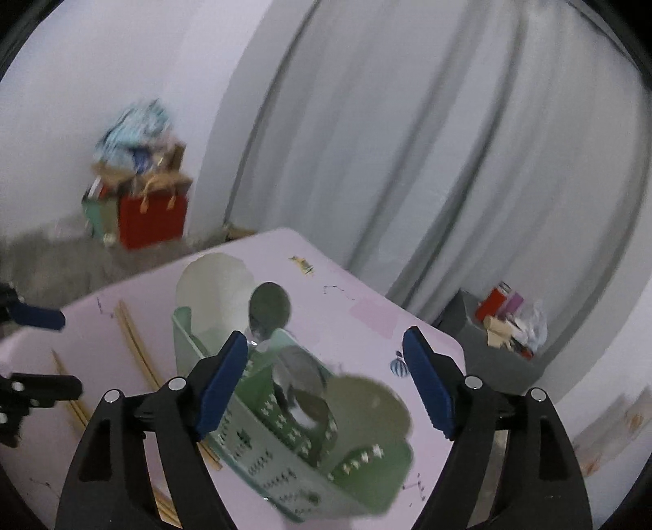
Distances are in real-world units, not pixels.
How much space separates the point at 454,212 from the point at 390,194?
0.312m

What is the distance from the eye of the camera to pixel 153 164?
0.959m

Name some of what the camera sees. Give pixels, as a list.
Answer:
- holder [284,431]

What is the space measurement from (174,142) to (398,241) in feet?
4.095

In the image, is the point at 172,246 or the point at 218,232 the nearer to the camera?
the point at 172,246

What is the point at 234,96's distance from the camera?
3.087ft

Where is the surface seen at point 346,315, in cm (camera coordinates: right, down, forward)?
(3.9, 8.2, 45.1)

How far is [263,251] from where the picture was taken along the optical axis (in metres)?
0.501

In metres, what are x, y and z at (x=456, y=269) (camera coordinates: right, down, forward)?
(0.646, -0.001, 1.139)

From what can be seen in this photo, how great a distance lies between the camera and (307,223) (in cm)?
130.8

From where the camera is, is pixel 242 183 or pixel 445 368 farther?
pixel 242 183

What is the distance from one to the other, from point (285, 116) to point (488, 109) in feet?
3.290

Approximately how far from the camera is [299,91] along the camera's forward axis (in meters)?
1.083

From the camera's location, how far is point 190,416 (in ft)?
0.196

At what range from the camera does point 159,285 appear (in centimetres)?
30.5

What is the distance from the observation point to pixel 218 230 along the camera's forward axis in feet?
4.780

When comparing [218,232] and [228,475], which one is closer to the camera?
[228,475]

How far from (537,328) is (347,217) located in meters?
1.227
